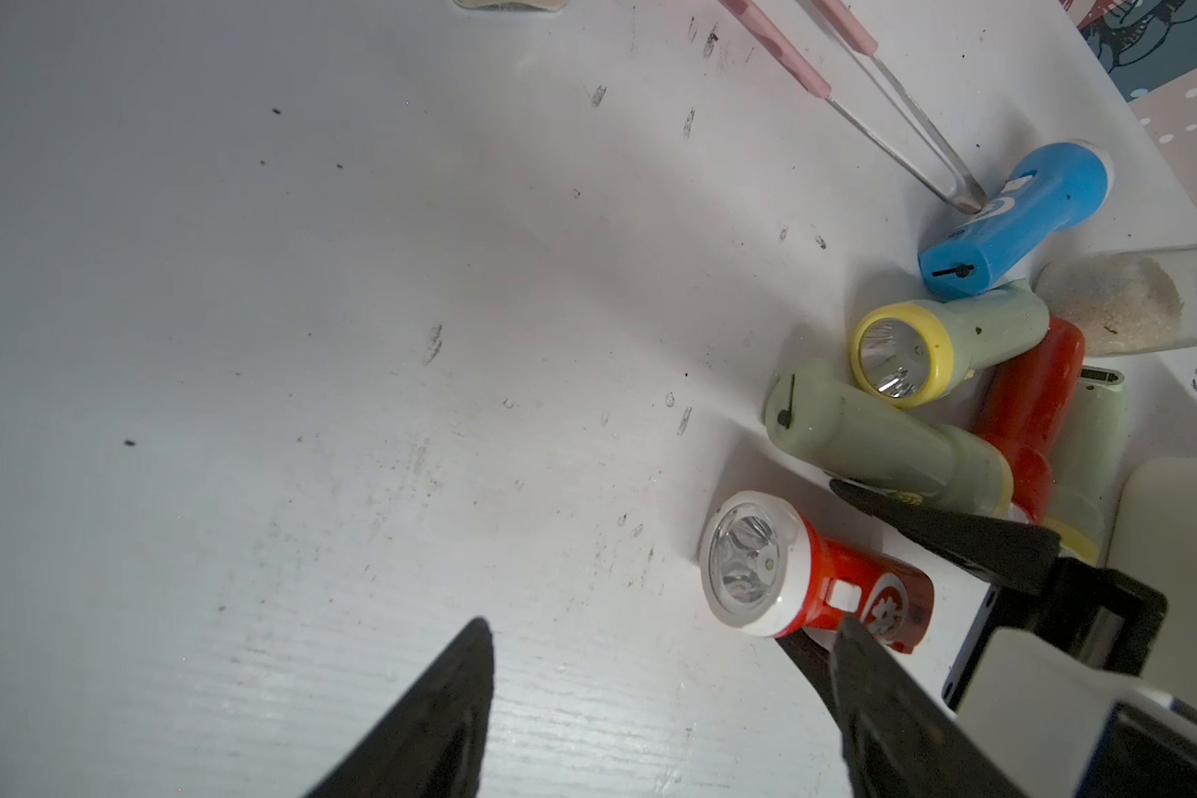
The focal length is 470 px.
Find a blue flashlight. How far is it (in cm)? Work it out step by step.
Pixel: (1021, 230)
Endpoints: (924, 282), (1104, 153)
Size in pixels = √((1104 - 924)² + (282 - 153)²) = 221 px
Actual size ≈ 11.9 cm
Distance from the camera = focal length · actual size / size in pixels = 470 · 11.9 / 221 = 25.3 cm
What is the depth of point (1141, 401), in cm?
37.6
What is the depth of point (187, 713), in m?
0.129
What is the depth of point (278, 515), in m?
0.138
